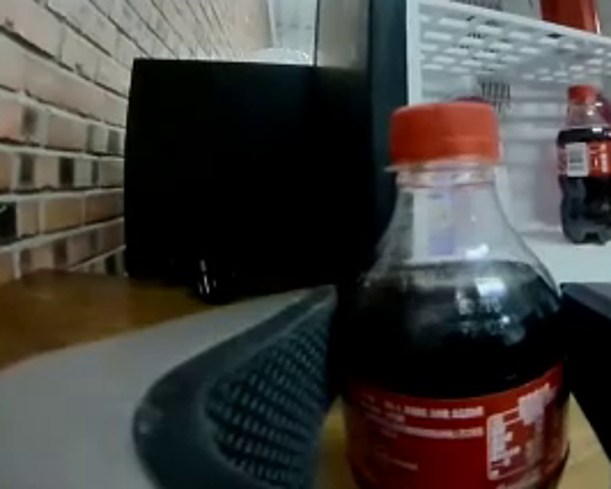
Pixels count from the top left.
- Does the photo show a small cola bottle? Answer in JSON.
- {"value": true}
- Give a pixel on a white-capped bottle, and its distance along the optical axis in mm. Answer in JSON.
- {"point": null, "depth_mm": null}
